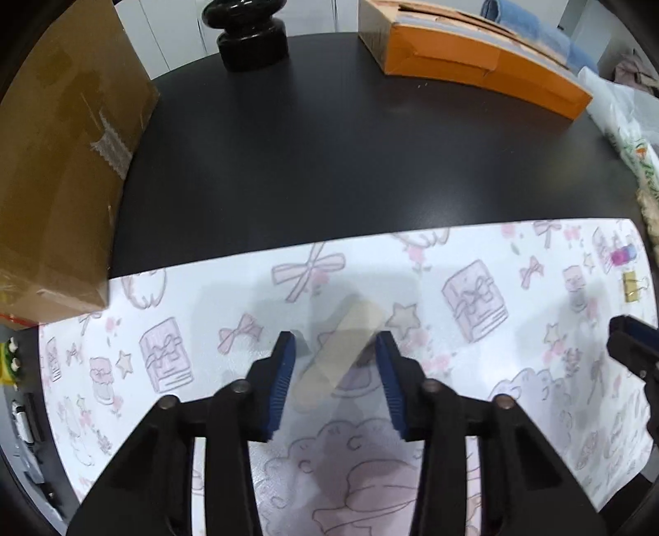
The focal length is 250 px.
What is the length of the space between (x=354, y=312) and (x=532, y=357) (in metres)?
0.116

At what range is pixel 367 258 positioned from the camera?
130 mm

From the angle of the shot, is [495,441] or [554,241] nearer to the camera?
[495,441]

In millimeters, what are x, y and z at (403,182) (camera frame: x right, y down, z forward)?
(39, -55, 143)

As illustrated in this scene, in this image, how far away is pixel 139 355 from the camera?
112 mm

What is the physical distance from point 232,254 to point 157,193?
0.088 meters

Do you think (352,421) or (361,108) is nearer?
(352,421)

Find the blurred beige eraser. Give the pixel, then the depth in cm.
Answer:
[341,354], 11.7 cm

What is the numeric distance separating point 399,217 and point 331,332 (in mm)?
73

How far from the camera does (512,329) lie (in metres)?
0.120

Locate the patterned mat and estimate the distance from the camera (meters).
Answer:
(473, 256), 0.131 meters

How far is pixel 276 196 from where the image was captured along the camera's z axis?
14.0 cm

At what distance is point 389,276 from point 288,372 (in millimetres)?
68

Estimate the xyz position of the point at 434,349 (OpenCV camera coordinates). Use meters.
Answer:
(0.048, 0.038, 0.118)

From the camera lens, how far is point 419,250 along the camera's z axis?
132 millimetres

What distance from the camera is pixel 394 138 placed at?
0.504ft

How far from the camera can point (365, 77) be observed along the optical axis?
0.579ft

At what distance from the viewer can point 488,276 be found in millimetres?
128

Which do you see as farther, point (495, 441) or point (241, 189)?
point (241, 189)
